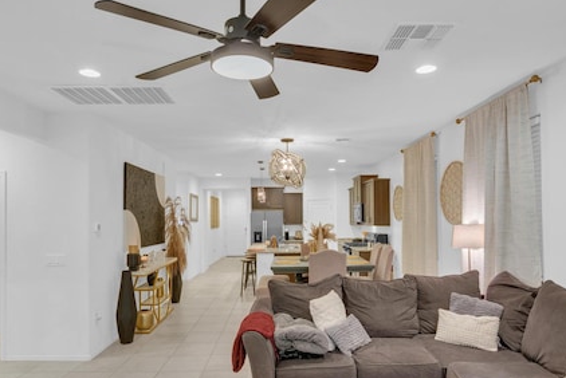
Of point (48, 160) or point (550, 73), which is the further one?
point (48, 160)

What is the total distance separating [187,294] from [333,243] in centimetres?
425

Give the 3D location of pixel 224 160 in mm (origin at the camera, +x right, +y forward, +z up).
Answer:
(-1129, 7690, 543)

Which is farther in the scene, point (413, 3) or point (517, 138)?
point (517, 138)

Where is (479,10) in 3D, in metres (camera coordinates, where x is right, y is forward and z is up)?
(1.13, 2.31, 1.02)

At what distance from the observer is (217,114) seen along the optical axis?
4.45 m

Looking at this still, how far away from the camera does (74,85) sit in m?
3.50

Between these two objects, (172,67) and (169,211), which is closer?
(172,67)

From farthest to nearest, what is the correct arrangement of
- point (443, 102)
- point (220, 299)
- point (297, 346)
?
point (220, 299) > point (443, 102) > point (297, 346)

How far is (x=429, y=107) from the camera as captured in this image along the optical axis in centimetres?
433

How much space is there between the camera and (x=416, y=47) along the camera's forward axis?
2806 millimetres

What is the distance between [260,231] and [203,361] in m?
8.61

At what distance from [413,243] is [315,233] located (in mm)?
1549

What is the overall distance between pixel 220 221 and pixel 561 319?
37.4ft

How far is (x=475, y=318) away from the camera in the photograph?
3.11 meters

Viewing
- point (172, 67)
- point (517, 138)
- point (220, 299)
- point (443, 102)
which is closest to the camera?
point (172, 67)

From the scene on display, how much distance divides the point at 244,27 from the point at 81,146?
326 cm

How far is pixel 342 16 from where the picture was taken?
236 centimetres

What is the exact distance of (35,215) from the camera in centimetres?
432

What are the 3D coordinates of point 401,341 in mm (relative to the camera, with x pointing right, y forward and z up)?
(989, 3207, -1272)

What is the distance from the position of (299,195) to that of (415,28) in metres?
9.25

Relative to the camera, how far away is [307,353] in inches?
113

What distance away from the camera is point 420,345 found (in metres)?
3.08
